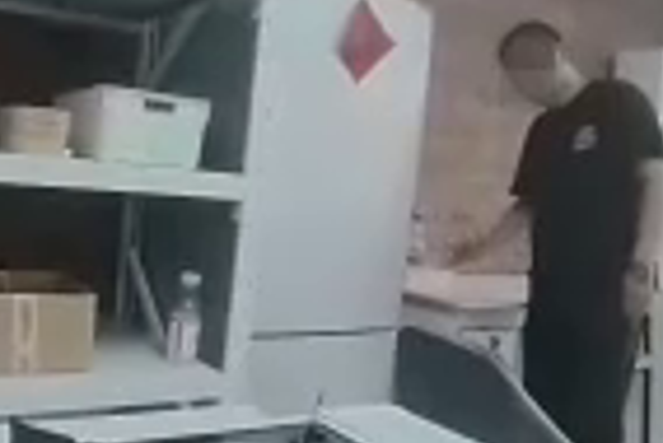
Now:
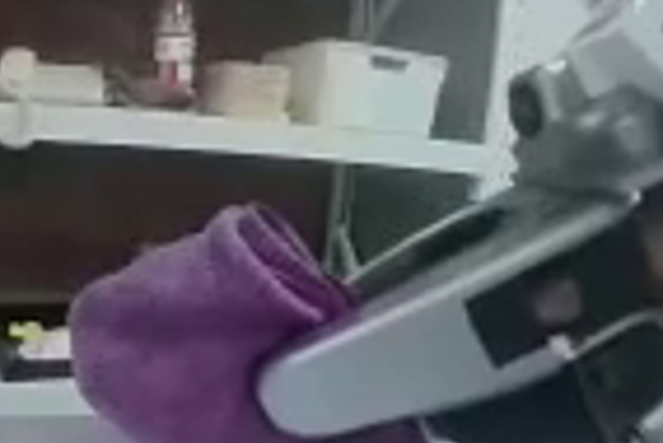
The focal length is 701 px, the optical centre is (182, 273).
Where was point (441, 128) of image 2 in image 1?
[206, 161]
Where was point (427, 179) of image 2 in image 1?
[194, 205]
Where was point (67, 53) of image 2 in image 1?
out of view
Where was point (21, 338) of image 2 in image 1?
out of view
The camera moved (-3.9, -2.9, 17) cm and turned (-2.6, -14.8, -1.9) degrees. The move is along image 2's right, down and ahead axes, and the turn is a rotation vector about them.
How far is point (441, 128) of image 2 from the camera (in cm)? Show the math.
Same point in image 1: (206, 161)
Lens distortion: too large to triangulate
Depth by eye ≈ 132.9 cm
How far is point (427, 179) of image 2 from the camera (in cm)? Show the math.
Same point in image 1: (194, 205)
Lens distortion: too large to triangulate
Depth by eye ≈ 139.1 cm
